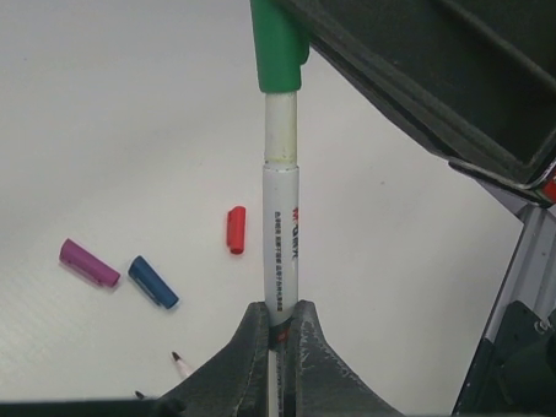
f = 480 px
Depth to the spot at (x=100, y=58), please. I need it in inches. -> 17 inches
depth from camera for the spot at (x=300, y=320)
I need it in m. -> 0.12 metres
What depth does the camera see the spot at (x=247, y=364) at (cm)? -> 9 centimetres
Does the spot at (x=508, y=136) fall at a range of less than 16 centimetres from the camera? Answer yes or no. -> Yes
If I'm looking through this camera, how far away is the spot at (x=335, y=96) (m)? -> 0.57 metres
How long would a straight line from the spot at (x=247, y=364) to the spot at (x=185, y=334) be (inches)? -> 10 inches
